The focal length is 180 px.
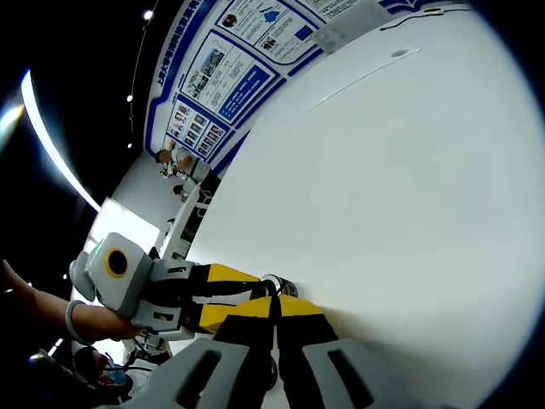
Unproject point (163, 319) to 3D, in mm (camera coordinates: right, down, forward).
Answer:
(-100, 103, 119)

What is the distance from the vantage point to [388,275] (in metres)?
0.085

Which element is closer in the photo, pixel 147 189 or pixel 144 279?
pixel 144 279

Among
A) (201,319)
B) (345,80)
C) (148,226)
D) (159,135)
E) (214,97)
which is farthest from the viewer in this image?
(148,226)

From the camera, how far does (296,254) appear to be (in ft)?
0.525

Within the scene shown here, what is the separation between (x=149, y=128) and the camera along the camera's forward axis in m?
2.957

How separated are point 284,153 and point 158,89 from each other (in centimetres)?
318.0

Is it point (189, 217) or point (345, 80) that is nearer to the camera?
point (345, 80)

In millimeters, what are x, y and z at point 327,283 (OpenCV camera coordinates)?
(39, 57, 118)

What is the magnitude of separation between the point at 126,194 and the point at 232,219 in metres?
4.456

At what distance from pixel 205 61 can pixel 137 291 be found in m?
2.574

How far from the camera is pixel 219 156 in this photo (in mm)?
3271

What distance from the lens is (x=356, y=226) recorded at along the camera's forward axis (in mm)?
125

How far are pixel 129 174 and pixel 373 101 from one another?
4.810 metres

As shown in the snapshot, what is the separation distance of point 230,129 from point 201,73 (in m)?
1.045

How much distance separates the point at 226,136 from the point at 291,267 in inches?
118.40

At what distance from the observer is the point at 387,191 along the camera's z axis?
0.117 m

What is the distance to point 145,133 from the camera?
3076 millimetres

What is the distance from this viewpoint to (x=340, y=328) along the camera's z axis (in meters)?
0.089

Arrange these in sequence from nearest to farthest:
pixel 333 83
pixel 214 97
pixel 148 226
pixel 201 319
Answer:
pixel 201 319
pixel 333 83
pixel 214 97
pixel 148 226

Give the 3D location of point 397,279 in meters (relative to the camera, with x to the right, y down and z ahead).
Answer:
(0.071, 0.042, 0.080)

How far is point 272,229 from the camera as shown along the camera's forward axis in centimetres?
21.5
